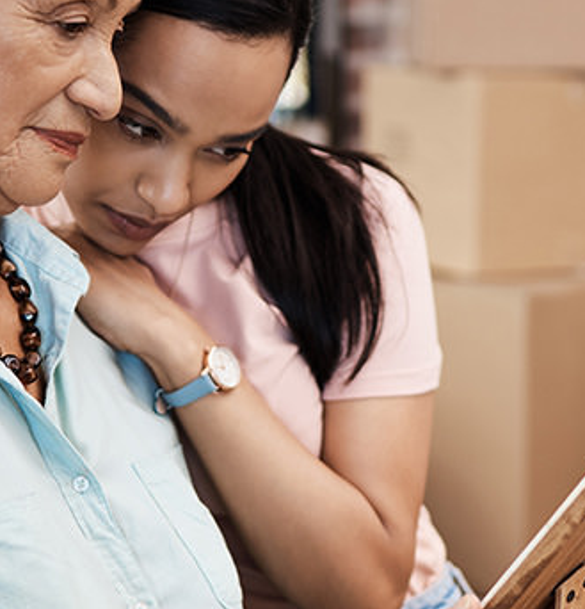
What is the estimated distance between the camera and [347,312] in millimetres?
1379

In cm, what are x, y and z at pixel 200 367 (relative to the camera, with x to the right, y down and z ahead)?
(-8, 5, 124)

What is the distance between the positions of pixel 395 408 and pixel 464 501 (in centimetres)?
116

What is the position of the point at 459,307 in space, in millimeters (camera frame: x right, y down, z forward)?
(280, 5, 2536)

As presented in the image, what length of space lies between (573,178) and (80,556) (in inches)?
70.7

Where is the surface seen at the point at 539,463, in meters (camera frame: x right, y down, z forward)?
(0.40, 0.26, 2.43)

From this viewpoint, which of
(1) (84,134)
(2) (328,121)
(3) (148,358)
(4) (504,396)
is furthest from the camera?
(2) (328,121)

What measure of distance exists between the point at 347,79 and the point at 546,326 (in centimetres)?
85

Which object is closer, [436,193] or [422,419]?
[422,419]

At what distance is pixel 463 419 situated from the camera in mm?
2519

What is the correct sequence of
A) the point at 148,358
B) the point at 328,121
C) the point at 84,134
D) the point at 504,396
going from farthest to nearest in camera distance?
the point at 328,121 → the point at 504,396 → the point at 148,358 → the point at 84,134

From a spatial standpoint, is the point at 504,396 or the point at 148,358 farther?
the point at 504,396

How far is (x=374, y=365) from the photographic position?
138cm

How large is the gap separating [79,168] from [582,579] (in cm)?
53

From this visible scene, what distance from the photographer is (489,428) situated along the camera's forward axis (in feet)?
8.09

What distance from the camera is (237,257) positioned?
1415 millimetres

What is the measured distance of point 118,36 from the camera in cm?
121

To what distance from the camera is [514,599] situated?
103 cm

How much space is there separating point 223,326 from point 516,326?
3.65ft

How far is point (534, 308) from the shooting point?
242 cm

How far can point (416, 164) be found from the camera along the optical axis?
2678 millimetres

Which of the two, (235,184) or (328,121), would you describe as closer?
(235,184)

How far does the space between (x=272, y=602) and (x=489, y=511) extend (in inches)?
44.5
